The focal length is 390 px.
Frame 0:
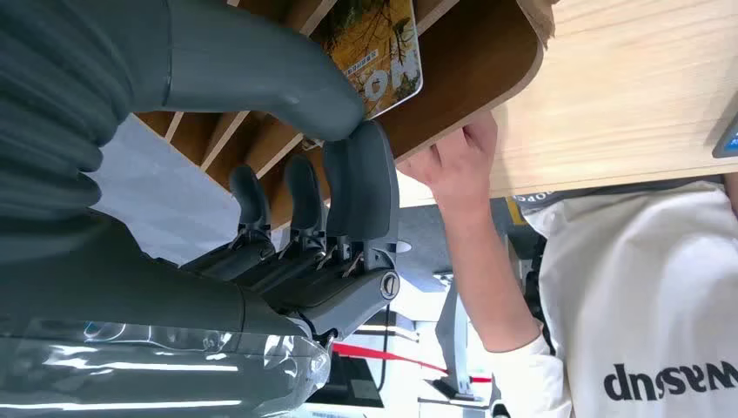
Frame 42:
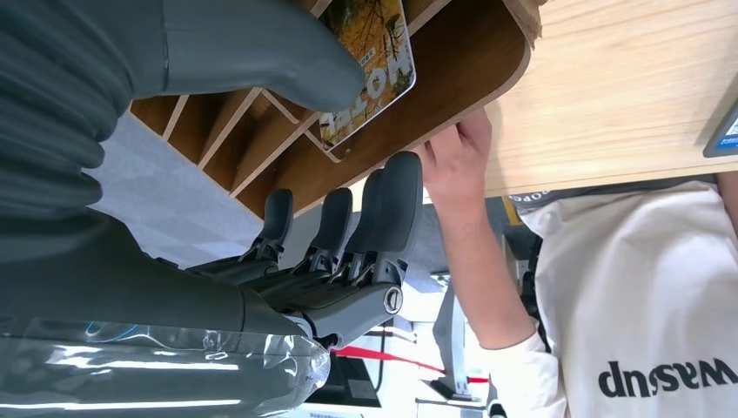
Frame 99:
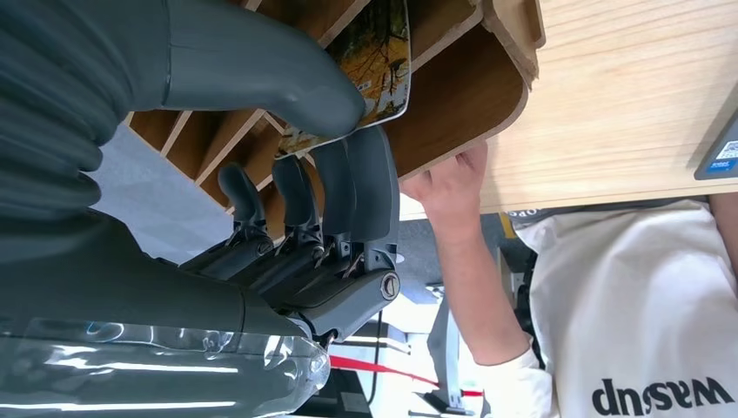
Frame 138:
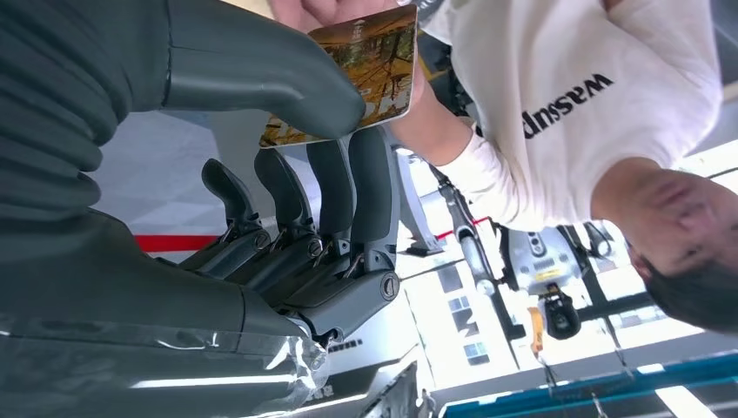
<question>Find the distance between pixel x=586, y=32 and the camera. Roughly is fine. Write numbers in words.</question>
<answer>Seventy-four centimetres.</answer>
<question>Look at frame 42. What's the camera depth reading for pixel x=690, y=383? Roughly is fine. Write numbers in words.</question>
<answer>Sixty centimetres.</answer>
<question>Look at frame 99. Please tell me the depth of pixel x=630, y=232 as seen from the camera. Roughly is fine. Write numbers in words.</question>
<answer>Seventy centimetres.</answer>
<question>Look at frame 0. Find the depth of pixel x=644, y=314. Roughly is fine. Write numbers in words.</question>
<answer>Sixty-four centimetres.</answer>
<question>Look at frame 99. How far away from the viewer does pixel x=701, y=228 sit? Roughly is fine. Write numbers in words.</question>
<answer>Sixty-seven centimetres.</answer>
